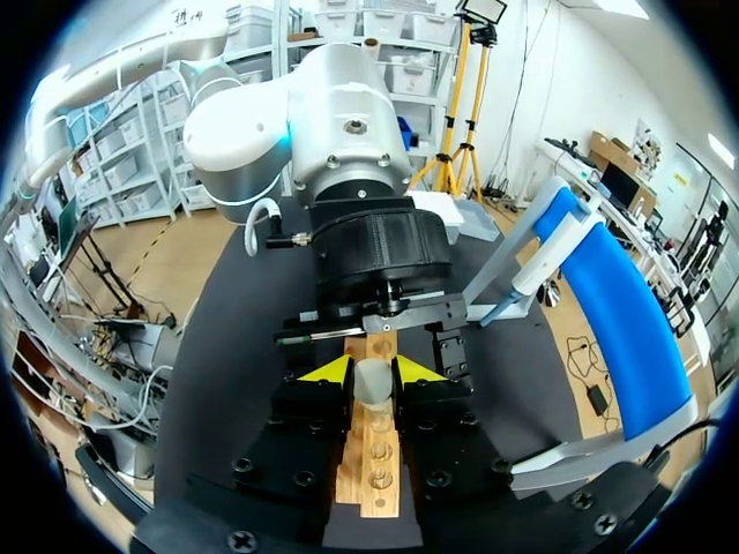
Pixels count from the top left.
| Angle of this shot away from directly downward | 42° |
